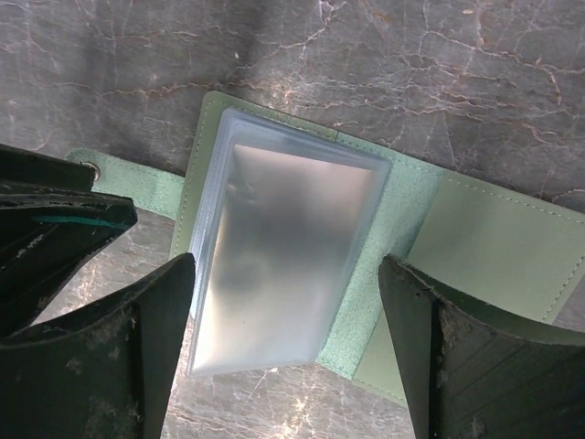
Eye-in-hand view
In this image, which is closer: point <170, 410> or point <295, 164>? I'd say point <295, 164>.
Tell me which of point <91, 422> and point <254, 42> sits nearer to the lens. Looks like point <91, 422>.
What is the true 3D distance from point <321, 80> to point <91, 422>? About 5.1 inches apart.
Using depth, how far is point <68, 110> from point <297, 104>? Best guess: 4.4 inches.
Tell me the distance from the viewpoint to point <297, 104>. I'd say 5.7 inches.
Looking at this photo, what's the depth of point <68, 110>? The depth is 6.7 inches.
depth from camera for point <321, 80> Around 5.5 inches.
